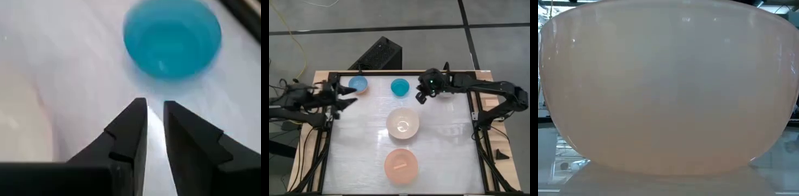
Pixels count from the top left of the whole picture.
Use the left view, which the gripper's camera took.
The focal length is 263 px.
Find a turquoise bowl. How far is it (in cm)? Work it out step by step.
Position in the image: (172, 35)
Edge pixels: (124, 36), (220, 36)
Apparent size = 220 − 124 = 96 px
Actual size ≈ 12.1 cm
Distance from the camera = focal length × actual size / apparent size = 263 × 12.1 / 96 = 33.1 cm
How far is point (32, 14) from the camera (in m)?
0.419
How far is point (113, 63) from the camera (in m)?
0.379
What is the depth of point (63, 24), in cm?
41.1
